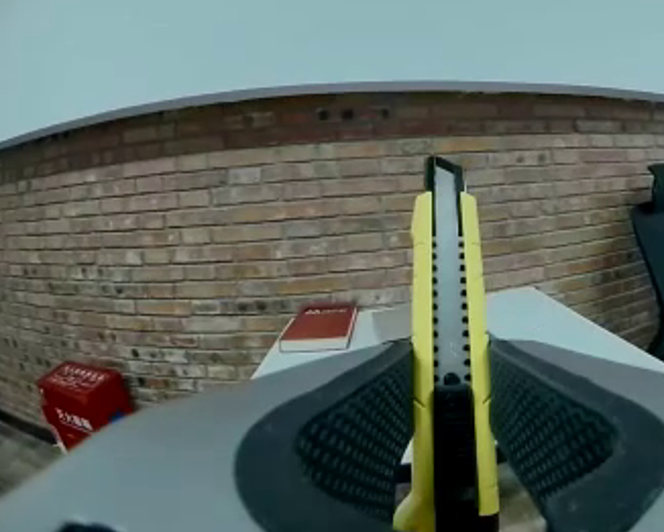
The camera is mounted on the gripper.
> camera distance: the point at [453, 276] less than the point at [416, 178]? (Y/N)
Y.
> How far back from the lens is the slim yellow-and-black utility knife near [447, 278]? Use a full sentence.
Judging by eye, the slim yellow-and-black utility knife near [447, 278] is 11.6 cm from the camera.
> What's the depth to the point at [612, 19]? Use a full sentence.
Seen from the camera, the point at [612, 19] lies at a depth of 50.9 cm.
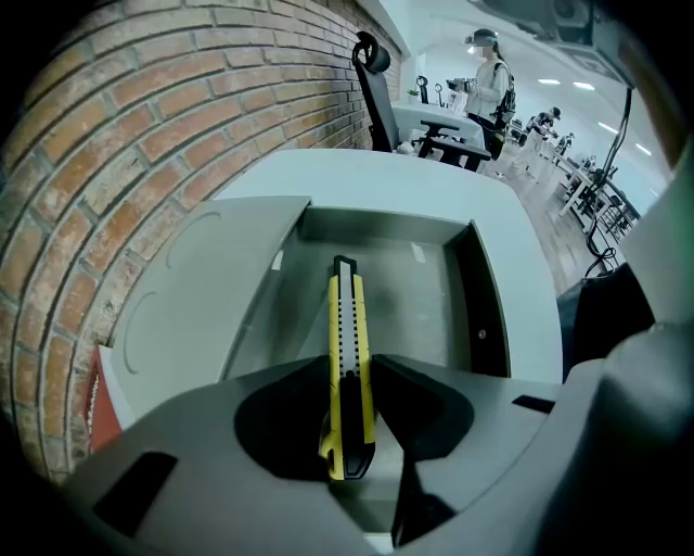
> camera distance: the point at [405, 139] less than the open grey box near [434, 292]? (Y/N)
N.
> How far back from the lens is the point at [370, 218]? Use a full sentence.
Judging by eye, the point at [370, 218] is 14.5 cm from the camera.
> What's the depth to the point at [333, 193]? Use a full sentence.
Seen from the camera, the point at [333, 193] lies at a depth of 21.5 cm.
